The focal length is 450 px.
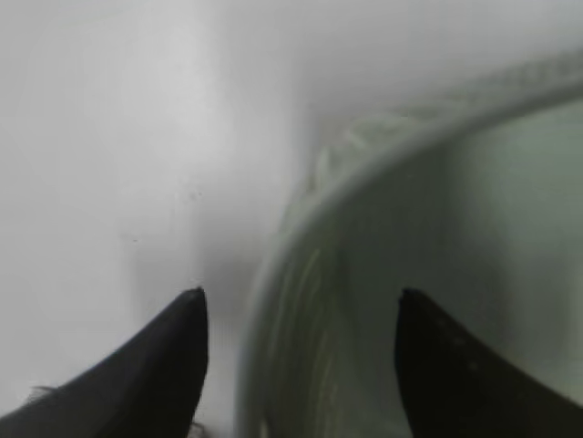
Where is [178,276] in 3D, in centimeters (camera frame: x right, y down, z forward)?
(-3.9, 2.3, 14.9)

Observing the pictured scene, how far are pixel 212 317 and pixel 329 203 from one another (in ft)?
0.19

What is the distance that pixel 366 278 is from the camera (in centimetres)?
14.3

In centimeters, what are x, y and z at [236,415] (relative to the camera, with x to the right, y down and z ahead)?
(-2.1, 7.5, 16.2)

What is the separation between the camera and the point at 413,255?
0.14 m

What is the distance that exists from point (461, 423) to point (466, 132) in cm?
8.3

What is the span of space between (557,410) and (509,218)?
7.9 centimetres

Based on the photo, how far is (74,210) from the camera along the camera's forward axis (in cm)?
14.3

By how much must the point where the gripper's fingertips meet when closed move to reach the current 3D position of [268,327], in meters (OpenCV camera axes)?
(-0.011, 0.008, 0.030)

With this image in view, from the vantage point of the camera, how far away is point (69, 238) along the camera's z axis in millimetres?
146

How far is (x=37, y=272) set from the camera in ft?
0.49

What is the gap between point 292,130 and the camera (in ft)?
0.45

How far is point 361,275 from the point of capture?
14.3 centimetres

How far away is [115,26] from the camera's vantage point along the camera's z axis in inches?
5.09

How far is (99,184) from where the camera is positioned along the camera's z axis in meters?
0.14

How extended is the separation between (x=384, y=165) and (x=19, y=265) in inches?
4.82

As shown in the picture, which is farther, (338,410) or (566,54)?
(338,410)

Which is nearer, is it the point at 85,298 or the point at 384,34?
the point at 384,34

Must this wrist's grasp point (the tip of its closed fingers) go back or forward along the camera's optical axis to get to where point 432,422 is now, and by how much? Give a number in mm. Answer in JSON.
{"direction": "back", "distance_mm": 26}

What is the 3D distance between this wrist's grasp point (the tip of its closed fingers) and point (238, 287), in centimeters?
3.7

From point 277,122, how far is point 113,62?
0.05 meters

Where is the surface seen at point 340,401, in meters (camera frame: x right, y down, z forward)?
(0.015, 0.065, 0.151)

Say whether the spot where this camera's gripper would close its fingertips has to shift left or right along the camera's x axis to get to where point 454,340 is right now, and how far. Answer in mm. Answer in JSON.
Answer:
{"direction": "right", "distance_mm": 30}

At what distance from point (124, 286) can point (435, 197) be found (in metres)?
0.10
